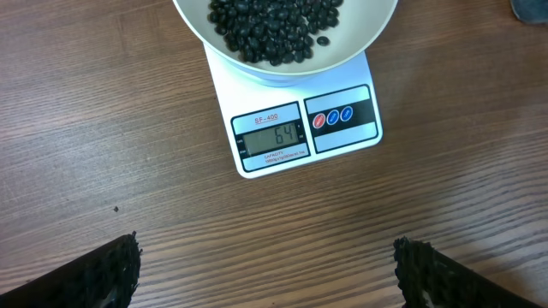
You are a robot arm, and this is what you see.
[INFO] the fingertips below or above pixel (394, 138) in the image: below
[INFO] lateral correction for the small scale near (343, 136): right
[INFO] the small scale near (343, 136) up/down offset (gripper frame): down by 3.4 centimeters
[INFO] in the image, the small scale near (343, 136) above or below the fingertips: above
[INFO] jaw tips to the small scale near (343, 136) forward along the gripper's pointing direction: 18.8 centimeters
